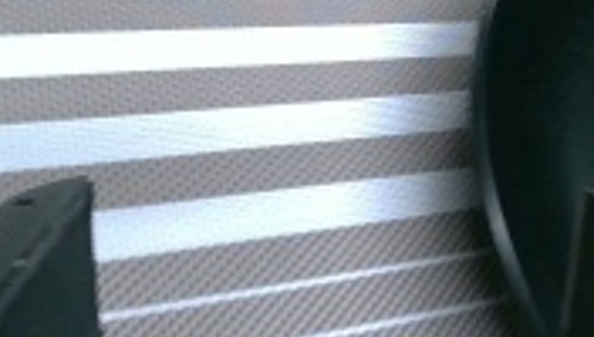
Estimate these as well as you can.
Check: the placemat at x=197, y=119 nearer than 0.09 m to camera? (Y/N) N
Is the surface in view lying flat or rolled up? Lying flat
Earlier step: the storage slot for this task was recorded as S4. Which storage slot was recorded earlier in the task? Slot S4
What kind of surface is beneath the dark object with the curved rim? A woven mat or fabric
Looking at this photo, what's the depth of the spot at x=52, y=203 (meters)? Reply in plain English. The spot at x=52, y=203 appears at a camera distance of 0.092 m.
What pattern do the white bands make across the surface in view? Stripes
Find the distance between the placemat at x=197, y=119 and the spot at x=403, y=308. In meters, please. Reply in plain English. The Euclidean distance from the placemat at x=197, y=119 to the spot at x=403, y=308 measures 0.068 m.
